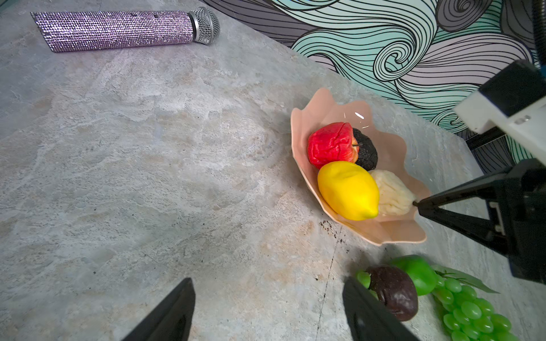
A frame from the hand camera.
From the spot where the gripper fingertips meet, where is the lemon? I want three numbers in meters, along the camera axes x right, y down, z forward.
(0.096, -0.037, 0.136)
